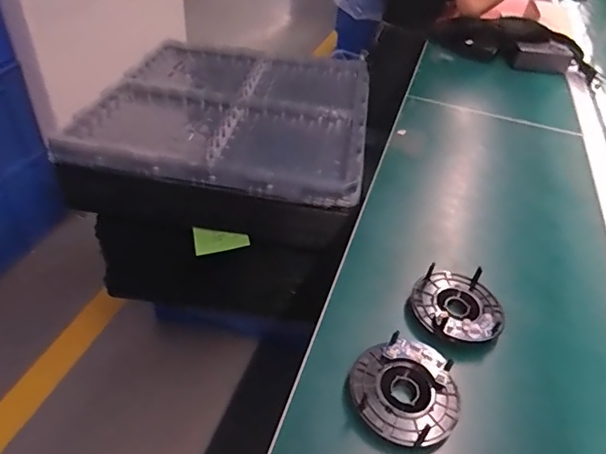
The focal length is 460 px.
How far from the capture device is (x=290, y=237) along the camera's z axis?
84.0 centimetres

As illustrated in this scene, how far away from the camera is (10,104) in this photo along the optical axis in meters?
1.310

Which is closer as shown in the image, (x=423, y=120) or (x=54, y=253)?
(x=423, y=120)

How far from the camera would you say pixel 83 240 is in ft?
5.329

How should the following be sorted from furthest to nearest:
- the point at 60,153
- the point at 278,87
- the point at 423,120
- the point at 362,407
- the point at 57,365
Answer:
1. the point at 57,365
2. the point at 278,87
3. the point at 423,120
4. the point at 60,153
5. the point at 362,407

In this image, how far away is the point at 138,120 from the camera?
0.952 m

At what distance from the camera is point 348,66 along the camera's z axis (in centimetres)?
119.1

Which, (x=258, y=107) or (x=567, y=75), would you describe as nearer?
(x=258, y=107)

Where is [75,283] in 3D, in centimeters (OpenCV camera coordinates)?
(-78.7, 19.6, 158.8)

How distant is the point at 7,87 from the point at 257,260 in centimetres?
93.4

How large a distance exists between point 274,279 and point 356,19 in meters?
1.984

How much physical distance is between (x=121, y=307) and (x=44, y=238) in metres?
0.403

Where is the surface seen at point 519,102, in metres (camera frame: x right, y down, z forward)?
(0.534, -0.308, 1.136)

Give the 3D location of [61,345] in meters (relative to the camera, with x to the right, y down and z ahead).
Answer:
(-0.670, 0.328, 1.274)

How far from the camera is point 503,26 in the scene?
1.172 meters

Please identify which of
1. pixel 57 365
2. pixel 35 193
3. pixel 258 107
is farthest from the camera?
pixel 35 193

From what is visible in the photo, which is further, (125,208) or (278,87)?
(278,87)

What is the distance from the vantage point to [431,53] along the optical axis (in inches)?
45.37

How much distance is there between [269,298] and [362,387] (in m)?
0.613

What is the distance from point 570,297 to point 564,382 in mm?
111

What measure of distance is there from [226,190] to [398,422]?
49.9cm

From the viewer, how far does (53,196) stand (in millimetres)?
1554

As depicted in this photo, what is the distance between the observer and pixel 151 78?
110.9 centimetres
